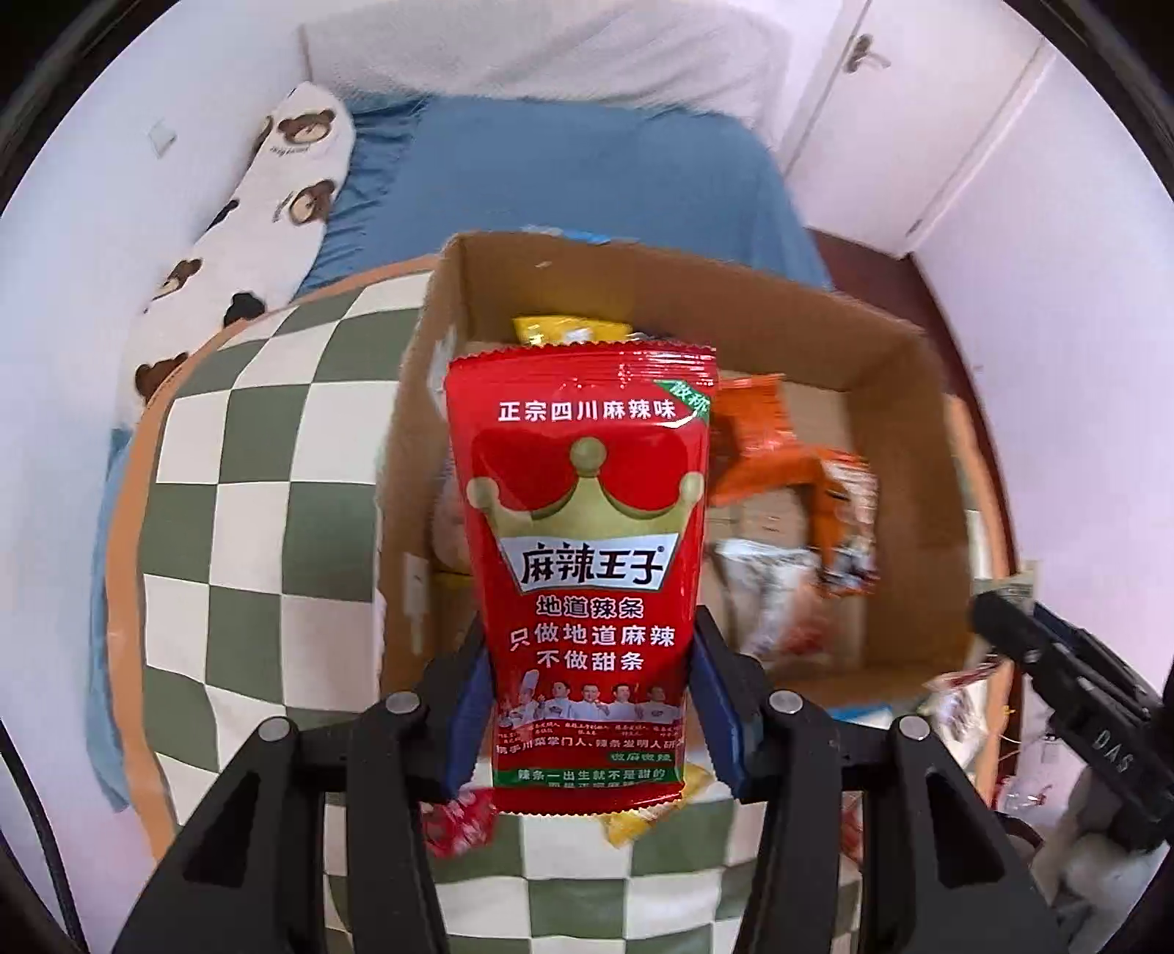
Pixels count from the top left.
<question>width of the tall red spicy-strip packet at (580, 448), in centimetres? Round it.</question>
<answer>5 centimetres</answer>
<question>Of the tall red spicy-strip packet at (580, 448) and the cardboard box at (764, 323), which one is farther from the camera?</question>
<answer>the cardboard box</answer>
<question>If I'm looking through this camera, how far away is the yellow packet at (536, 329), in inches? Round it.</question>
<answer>11 inches</answer>
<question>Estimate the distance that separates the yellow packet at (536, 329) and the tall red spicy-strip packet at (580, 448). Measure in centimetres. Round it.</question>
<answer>21 centimetres</answer>
